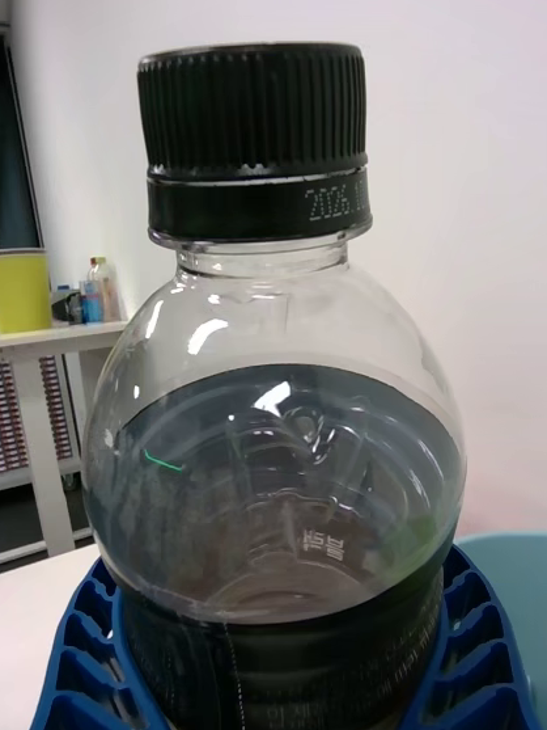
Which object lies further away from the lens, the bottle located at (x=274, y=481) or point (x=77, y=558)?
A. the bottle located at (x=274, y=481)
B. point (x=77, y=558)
B. point (x=77, y=558)
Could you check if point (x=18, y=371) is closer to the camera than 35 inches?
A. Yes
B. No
B. No
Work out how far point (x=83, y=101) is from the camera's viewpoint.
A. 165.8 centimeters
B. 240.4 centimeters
A. 165.8 centimeters
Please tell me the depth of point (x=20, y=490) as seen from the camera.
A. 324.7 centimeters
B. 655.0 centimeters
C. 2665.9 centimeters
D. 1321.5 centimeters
A. 324.7 centimeters
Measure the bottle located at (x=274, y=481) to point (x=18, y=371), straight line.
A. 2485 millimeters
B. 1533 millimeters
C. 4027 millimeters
B. 1533 millimeters
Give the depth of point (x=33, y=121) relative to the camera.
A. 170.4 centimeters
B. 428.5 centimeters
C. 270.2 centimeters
C. 270.2 centimeters
